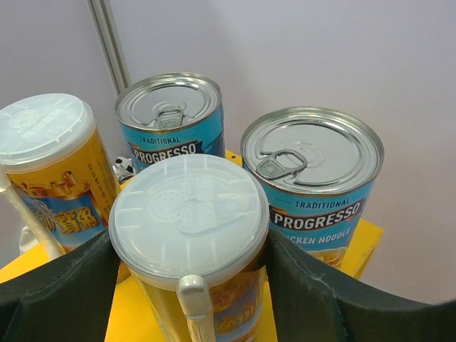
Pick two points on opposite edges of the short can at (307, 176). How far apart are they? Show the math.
Real size ~ 8.2 cm
Edge pixels: (241, 148), (367, 201)
Size in pixels = sqrt((367 - 241)**2 + (201 - 148)**2) = 137 px
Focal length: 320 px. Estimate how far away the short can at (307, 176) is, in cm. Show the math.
Depth = focal length * real size / size in pixels = 320 * 8.2 / 137 = 19.2 cm
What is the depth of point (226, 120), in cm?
58.9
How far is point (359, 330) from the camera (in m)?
0.053
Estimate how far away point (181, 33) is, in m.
0.538
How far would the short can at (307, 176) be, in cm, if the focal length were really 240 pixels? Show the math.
Depth = focal length * real size / size in pixels = 240 * 8.2 / 137 = 14.4 cm
